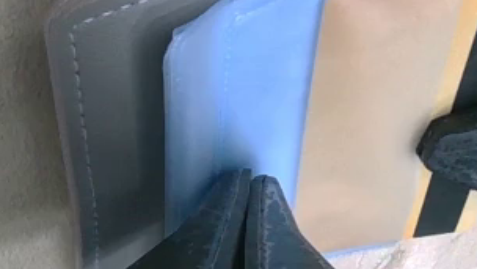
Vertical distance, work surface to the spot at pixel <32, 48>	0 millimeters
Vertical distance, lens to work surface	91 millimeters
